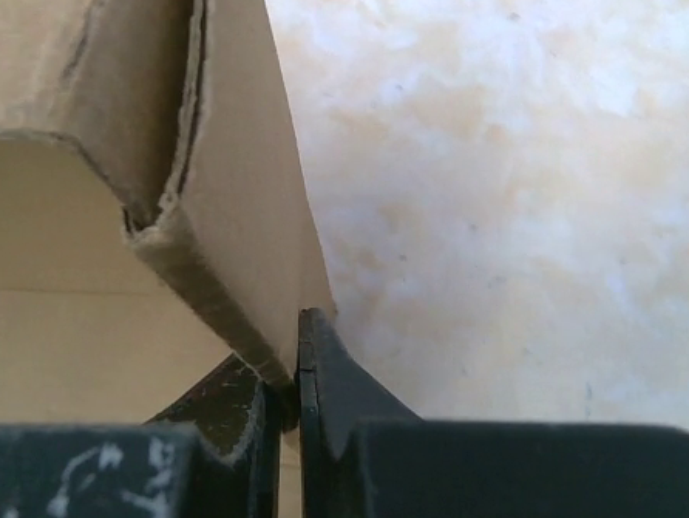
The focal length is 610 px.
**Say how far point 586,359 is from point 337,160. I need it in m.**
0.12 metres

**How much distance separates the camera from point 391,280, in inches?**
9 inches

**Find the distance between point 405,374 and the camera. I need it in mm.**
224 millimetres

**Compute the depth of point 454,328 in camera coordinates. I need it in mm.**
225 millimetres

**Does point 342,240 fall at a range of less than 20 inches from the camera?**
yep

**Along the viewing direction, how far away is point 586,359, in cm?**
22 centimetres

